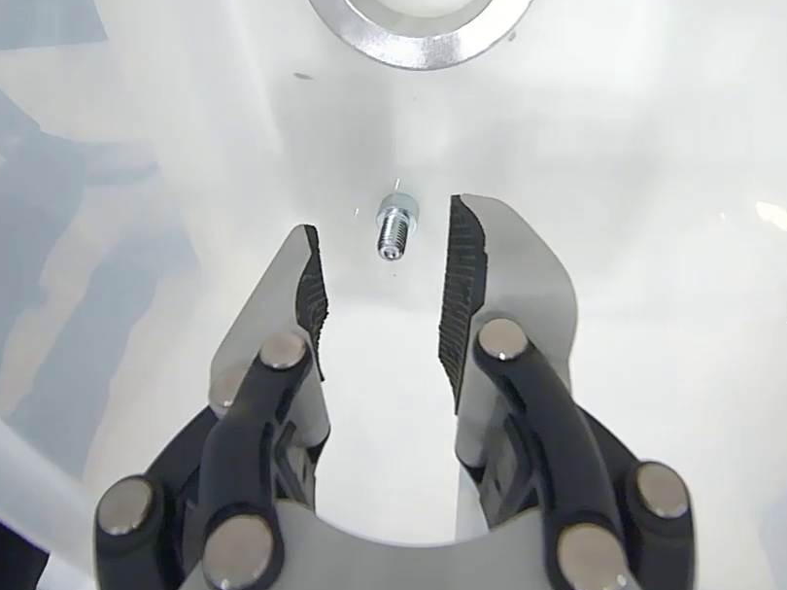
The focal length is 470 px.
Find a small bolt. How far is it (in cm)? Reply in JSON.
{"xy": [394, 225], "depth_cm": 13.9}
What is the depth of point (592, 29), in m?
0.107
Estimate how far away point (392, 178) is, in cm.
14.0
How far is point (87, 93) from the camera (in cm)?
13.1
